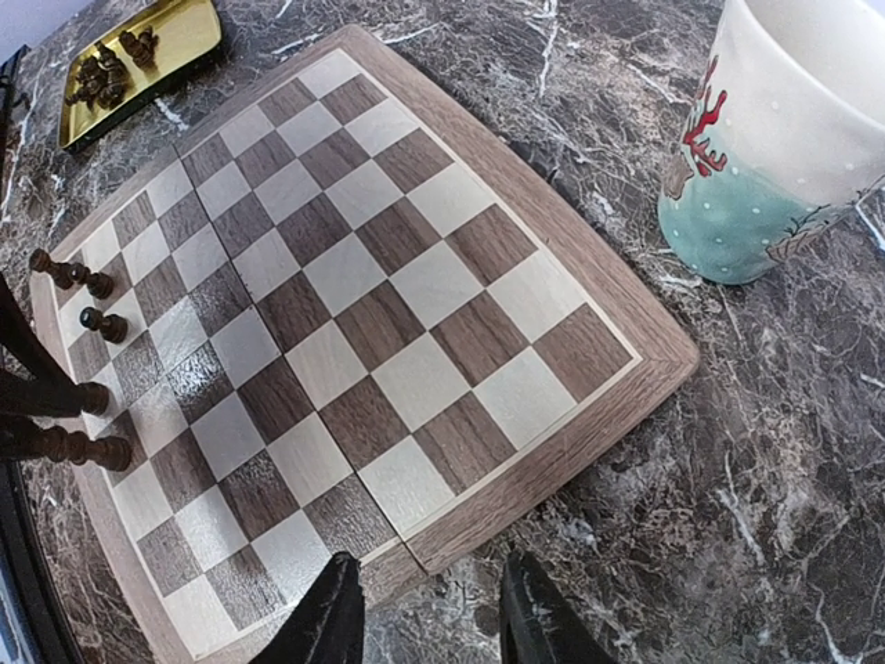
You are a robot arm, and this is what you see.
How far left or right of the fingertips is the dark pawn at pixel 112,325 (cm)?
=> left 16.7 centimeters
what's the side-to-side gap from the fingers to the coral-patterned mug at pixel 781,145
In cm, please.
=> right 11.5 centimeters
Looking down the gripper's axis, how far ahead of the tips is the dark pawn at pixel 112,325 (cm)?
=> roughly 13.0 centimeters
